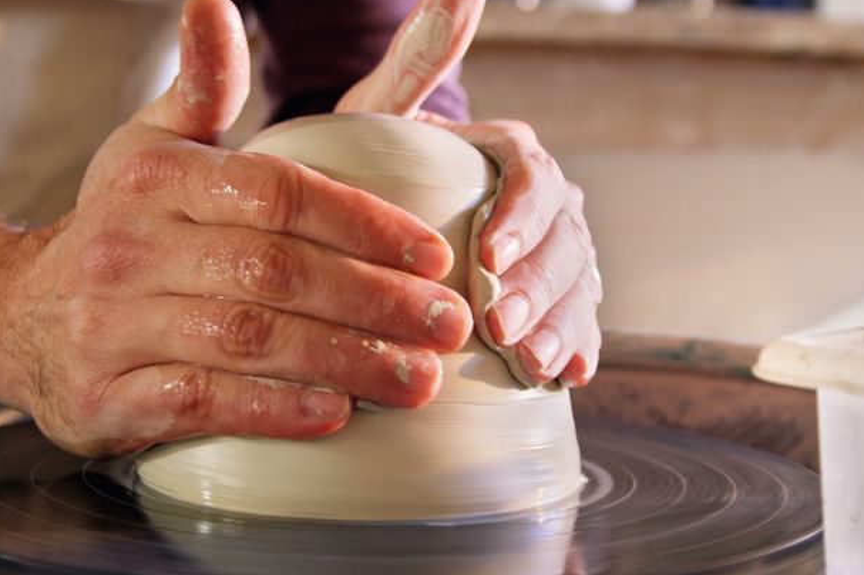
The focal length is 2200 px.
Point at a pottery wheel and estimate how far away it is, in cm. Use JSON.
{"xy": [356, 572], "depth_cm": 64.9}
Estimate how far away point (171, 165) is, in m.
0.701
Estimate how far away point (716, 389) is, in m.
0.943
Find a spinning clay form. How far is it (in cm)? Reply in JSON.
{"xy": [377, 443], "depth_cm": 70.9}
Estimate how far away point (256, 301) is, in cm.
69.1
